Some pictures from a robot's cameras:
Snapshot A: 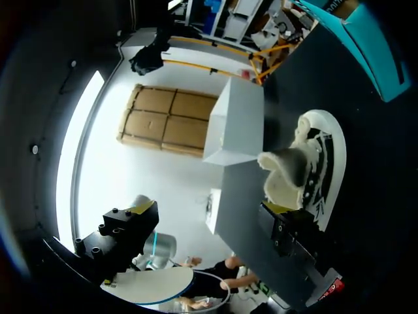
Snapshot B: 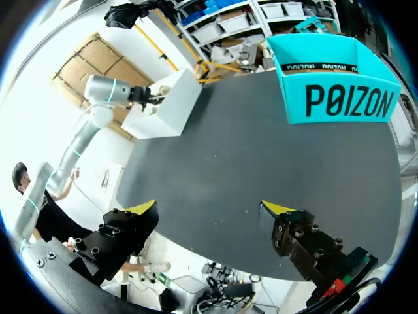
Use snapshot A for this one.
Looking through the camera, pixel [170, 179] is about 1.52 m away.
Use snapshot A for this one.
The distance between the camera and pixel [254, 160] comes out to 0.48 m.
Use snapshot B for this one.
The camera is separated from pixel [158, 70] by 1.69 m.
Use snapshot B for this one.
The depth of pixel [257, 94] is 0.44 m.
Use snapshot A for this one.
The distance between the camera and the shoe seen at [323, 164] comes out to 0.15 m.
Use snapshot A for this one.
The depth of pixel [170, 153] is 1.57 m.
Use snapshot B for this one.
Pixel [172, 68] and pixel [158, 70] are 0.26 m apart.
